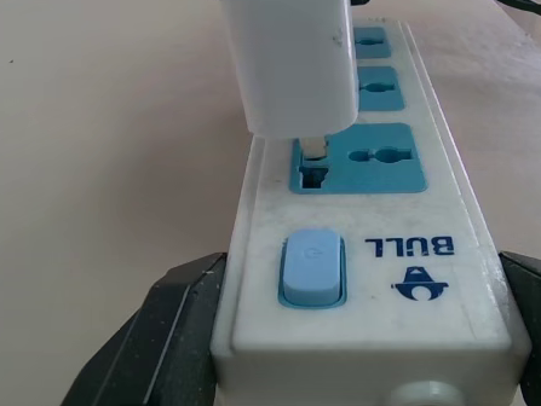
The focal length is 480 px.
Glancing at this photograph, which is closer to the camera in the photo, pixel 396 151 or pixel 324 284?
pixel 324 284

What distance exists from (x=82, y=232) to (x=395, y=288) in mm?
107

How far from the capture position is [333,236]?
0.327 ft

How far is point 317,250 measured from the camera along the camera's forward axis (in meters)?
0.096

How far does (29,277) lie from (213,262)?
7.4 centimetres

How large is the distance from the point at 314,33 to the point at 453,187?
5.4 cm

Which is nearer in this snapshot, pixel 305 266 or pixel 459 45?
pixel 305 266

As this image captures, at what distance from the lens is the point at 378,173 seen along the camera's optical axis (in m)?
0.122

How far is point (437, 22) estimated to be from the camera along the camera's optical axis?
29.7 centimetres

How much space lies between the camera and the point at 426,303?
0.087 m

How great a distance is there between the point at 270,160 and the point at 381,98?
5.1 cm

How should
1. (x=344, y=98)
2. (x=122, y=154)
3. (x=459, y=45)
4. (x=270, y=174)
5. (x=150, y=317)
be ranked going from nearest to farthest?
(x=150, y=317) < (x=344, y=98) < (x=270, y=174) < (x=122, y=154) < (x=459, y=45)

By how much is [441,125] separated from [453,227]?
0.049 metres

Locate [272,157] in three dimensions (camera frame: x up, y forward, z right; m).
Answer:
(0.012, 0.132, 0.001)

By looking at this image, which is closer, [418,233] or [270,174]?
[418,233]

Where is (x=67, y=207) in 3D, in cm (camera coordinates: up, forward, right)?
(-0.2, 16.8, -6.8)

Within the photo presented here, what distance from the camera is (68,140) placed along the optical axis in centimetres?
20.2

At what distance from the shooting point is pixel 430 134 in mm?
138

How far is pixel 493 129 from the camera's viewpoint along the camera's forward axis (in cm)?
19.8

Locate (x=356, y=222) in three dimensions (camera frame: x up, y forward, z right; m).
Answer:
(-0.005, 0.107, 0.020)

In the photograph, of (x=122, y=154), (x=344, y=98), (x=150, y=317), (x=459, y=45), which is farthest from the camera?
(x=459, y=45)

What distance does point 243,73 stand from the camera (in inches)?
3.75
